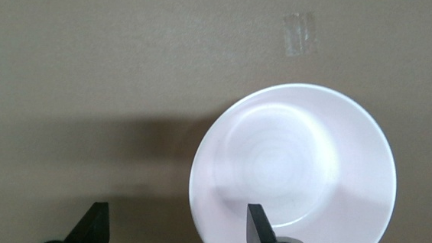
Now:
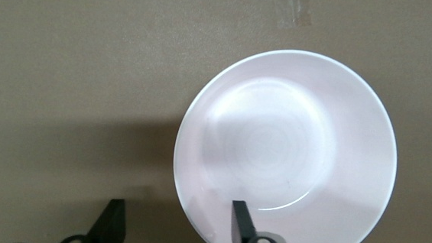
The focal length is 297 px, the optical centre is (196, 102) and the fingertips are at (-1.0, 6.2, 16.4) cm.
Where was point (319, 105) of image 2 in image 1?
[324, 129]
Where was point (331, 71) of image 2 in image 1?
[336, 102]
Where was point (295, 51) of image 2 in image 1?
[304, 85]
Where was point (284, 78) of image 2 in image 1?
[291, 103]
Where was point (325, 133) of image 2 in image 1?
[329, 155]
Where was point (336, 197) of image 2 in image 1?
[341, 211]
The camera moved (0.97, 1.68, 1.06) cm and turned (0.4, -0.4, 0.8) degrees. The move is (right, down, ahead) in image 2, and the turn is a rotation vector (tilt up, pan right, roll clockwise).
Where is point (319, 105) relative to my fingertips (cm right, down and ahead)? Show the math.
Same point in image 1: (324, 129)
Lens distortion: small
Corrected for the turn = (324, 129) rotated by (-0.4, 0.4, -0.8) degrees = (327, 129)
Shift in y = 129 - 105 = 24 px
Pixels from centre = 129 - 102 = 27 px
Depth = (focal length * move down - pixels from centre * move ahead) / shift = (297 * 1.68 - 27 * 1.06) / 24 = (498.96 - 28.62) / 24 = 470.34 / 24 = 19.6 cm
Right of the camera = (x - centre x) * depth / focal length = (319 - 196) * 19.6 / 297 = 8.1 cm
Down from the camera = (y - centre y) * depth / focal length = (105 - 102) * 19.6 / 297 = 0.2 cm
From the fingertips = (right, down, depth) - fingertips = (8.1, 0.2, 19.6) - (-1.0, 6.2, 16.4) = (9.1, -6.0, 3.2) cm
Is that point where the fingertips would close? no
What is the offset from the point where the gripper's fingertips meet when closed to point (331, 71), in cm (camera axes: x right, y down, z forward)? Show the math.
Same point in image 1: (336, 102)
Lens distortion: small
Corrected for the turn = (336, 102) rotated by (-0.4, 0.4, -0.8) degrees = (339, 102)
Shift in y = 102 - 71 = 31 px
Pixels from centre = 102 - 102 = 0 px
Depth = (focal length * move down - pixels from centre * move ahead) / shift = (297 * 1.68 - 0 * 1.06) / 31 = (498.96 - 0) / 31 = 498.96 / 31 = 16.1 cm
Right of the camera = (x - centre x) * depth / focal length = (331 - 196) * 16.1 / 297 = 7.3 cm
Down from the camera = (y - centre y) * depth / focal length = (71 - 102) * 16.1 / 297 = -1.7 cm
From the fingertips = (right, down, depth) - fingertips = (7.3, -1.7, 16.1) - (-1.0, 6.2, 16.4) = (8.3, -7.9, -0.3) cm
Is that point where the fingertips would close? no
